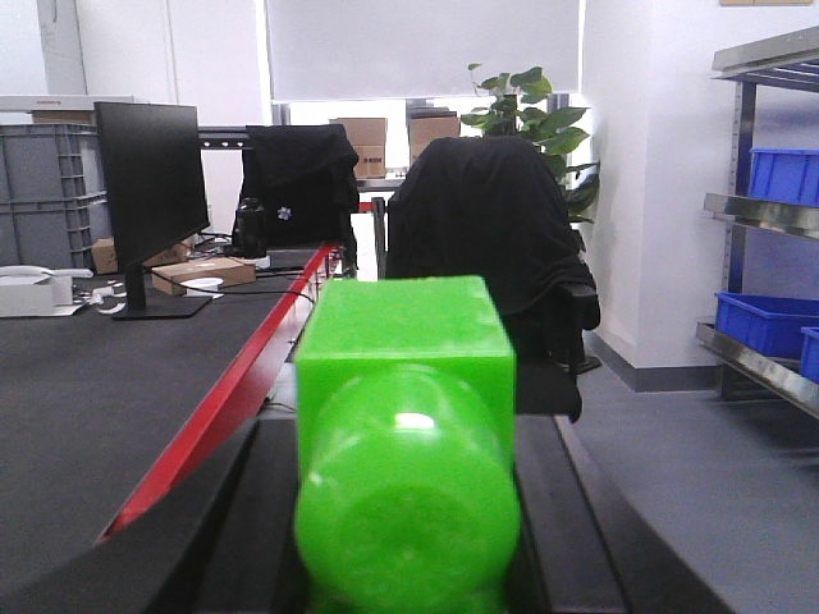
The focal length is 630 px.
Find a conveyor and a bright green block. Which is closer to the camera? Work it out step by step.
Conveyor: pixel (90, 398), depth ≈ 96.8 cm
Bright green block: pixel (407, 409), depth ≈ 7.8 cm
Compare the depths: 7.8 < 96.8
Closer to the camera: bright green block
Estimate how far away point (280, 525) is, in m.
0.087
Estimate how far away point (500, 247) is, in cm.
200.4
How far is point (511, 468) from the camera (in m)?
0.078
